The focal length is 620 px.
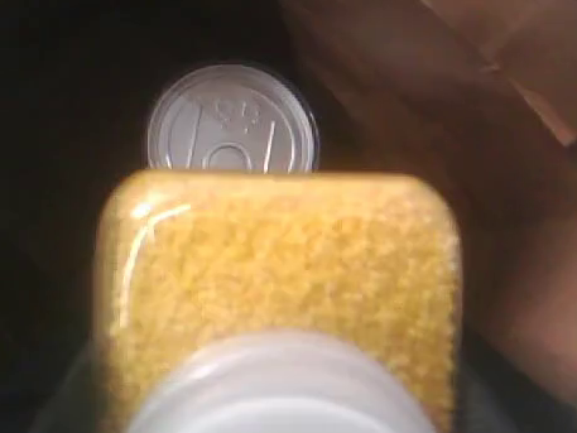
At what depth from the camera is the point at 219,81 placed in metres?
0.24

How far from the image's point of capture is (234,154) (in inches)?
9.29

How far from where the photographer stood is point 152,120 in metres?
0.23

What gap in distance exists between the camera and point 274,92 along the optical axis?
24.0 cm

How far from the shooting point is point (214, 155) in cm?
23.5

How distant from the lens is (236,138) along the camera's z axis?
23.7 cm

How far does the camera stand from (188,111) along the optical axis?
0.764ft

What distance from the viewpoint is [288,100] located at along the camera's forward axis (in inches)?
9.47
